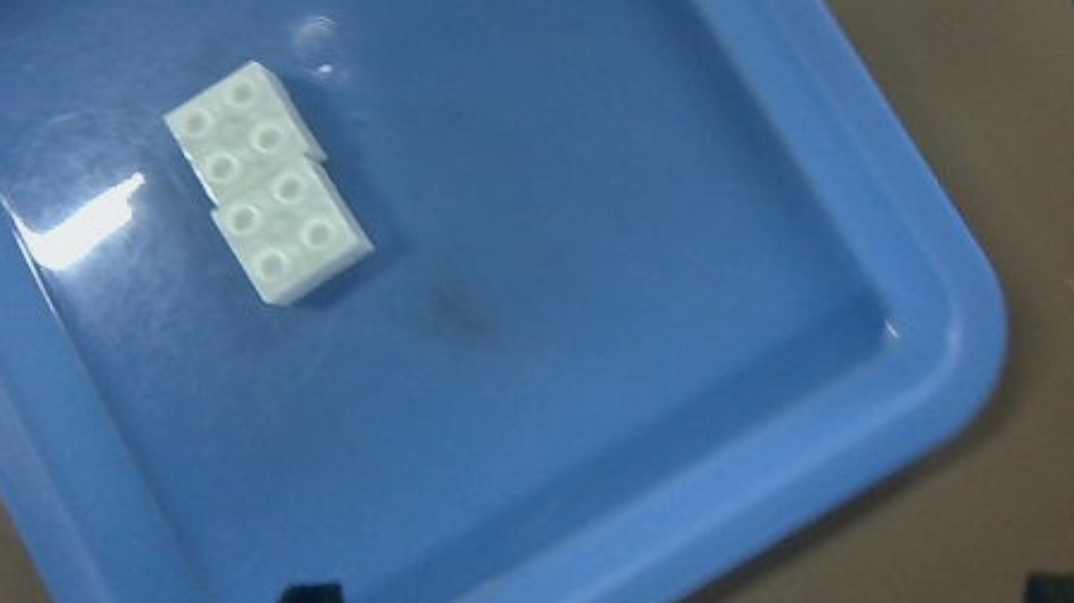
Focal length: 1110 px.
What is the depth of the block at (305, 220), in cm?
30.5
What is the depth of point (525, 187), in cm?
32.9
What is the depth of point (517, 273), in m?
0.33
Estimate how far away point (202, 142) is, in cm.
31.6
